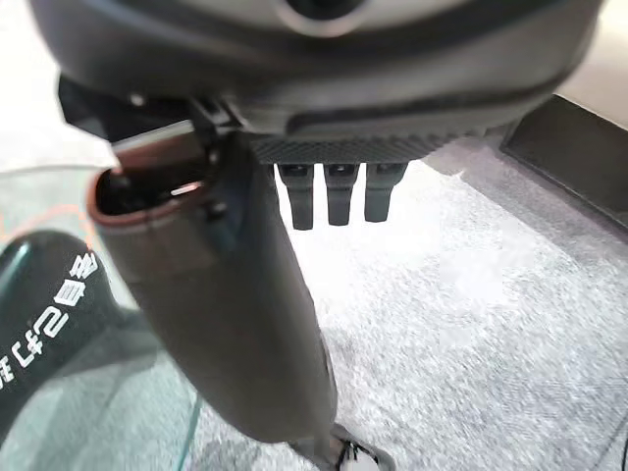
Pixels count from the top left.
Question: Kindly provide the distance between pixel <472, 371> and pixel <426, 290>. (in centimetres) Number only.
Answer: 15.8

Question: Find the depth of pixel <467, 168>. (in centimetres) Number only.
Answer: 75.7

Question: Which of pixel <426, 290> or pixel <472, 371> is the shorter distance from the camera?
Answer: pixel <472, 371>

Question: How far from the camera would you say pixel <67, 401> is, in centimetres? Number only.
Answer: 24.0

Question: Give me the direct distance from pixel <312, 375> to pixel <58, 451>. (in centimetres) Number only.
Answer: 25.8

